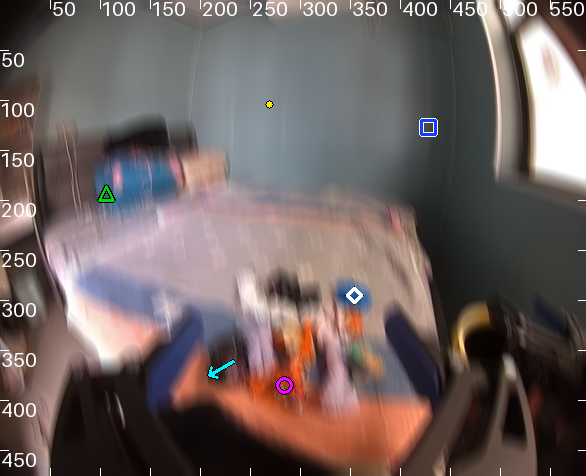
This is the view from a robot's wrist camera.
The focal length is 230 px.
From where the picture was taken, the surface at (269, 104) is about 1784mm away.
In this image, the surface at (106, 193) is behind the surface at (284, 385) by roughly 856mm.
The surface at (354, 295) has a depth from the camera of 498mm.
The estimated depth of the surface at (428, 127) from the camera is 1353mm.
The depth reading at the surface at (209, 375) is 270mm.
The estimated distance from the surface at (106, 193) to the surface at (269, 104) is 1592mm.
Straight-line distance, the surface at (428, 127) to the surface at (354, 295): 1653mm.
